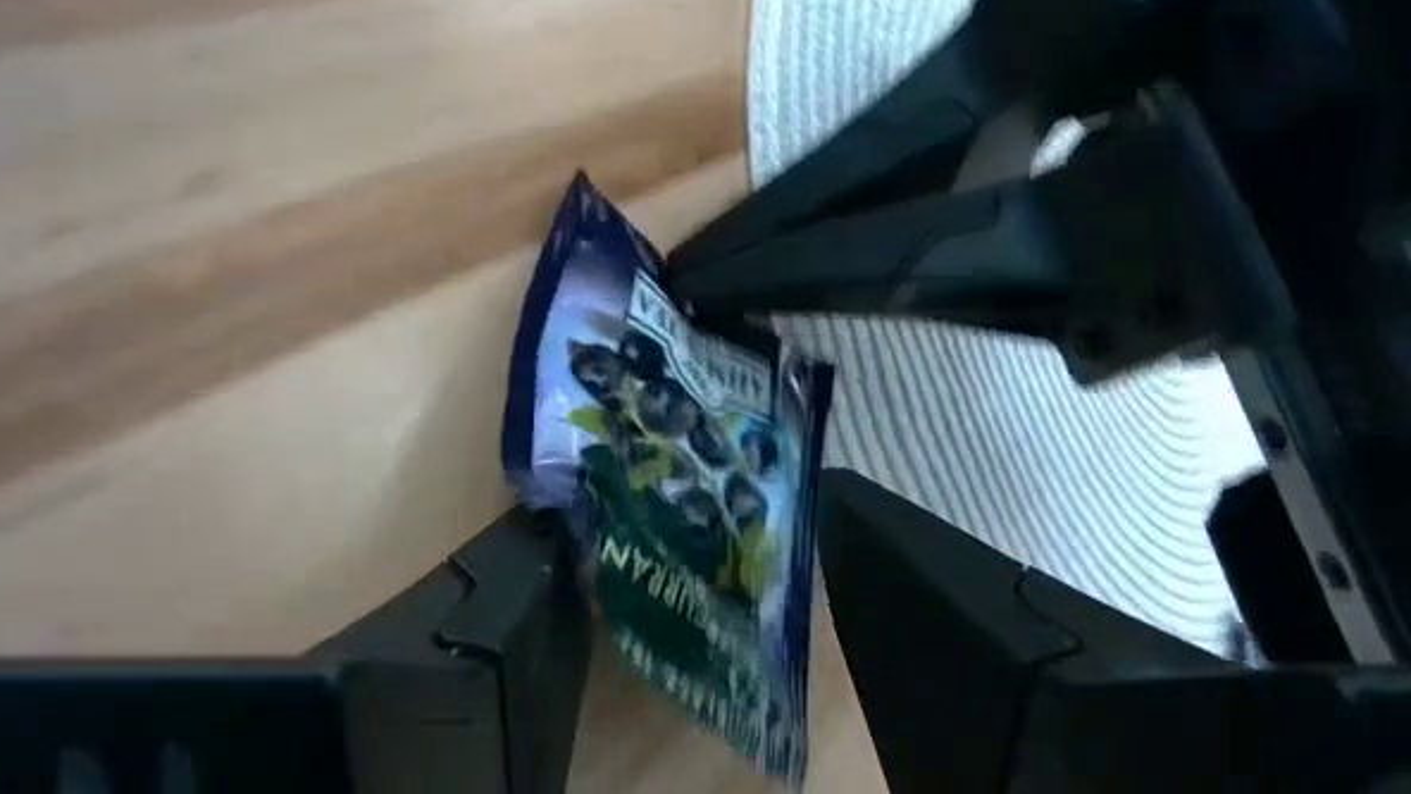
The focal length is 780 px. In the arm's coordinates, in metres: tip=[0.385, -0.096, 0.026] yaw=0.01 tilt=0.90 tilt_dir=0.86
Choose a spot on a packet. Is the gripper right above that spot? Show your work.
Packet: pixel (685, 509)
Where the gripper would land: (690, 510)
Error right in the picture ~ -0.001 m
Error up in the picture ~ 0.000 m
Picture right, in the arm's axes = (cos(yaw), sin(yaw)) = (cos(0.01), sin(0.01)) = (1.000, 0.010)
Picture up, in the arm's axes = (-sin(yaw), cos(yaw)) = (-0.010, 1.000)
Move = error right * picture right + error up * picture up = -0.001 * (1.000, 0.010) + 0.000 * (-0.010, 1.000) = (-0.001, 0.000) m
Goal = tip + move = (0.385, -0.096) + (-0.001, 0.000) = (0.384, -0.096) m
Length of the move = sqrt((-0.001)**2 + 0.000**2) = 0.001 m
Lined up (within 0.02 m)? 0.001 < 0.02, so yes
